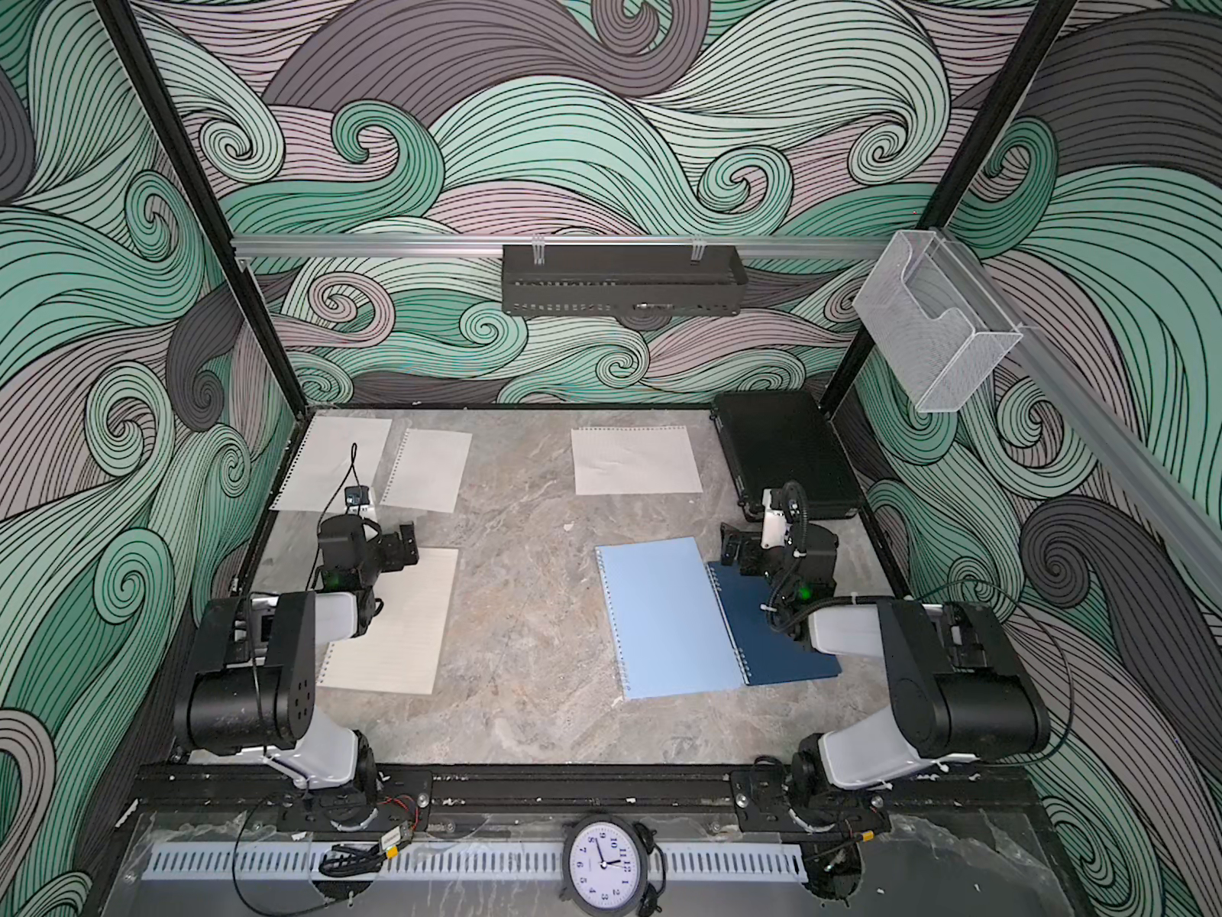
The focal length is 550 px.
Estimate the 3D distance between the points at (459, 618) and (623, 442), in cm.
50.1
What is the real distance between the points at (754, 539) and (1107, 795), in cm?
48.4
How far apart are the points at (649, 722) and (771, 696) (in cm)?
19.5
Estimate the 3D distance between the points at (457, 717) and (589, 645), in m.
0.23
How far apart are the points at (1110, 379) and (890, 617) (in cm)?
46.2
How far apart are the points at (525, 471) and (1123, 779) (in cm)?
92.1
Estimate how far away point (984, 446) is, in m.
0.85
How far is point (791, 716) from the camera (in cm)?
82.4
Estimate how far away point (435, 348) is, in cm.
117.7
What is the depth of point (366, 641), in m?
0.89
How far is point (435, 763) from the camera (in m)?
0.79
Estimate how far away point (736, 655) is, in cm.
87.3
